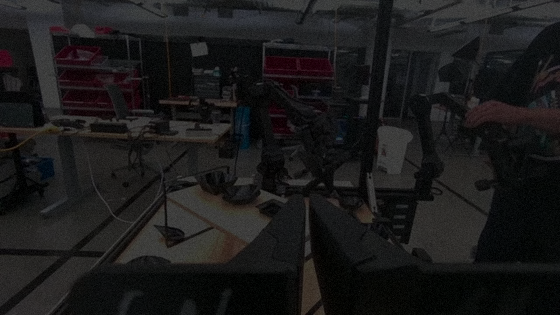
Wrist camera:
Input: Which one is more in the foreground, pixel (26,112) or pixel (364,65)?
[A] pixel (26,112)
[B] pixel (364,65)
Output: A
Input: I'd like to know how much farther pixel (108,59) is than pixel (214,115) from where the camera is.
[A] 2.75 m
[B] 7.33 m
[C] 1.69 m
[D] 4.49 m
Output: C
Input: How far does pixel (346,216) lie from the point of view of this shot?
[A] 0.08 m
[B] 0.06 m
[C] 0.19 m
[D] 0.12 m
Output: A
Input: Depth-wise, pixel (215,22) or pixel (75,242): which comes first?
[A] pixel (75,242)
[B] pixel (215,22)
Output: A
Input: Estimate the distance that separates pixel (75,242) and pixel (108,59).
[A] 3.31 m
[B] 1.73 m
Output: A
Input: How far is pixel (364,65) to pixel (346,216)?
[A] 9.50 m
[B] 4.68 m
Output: B
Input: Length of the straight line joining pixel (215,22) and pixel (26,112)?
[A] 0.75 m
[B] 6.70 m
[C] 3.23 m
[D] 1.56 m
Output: C
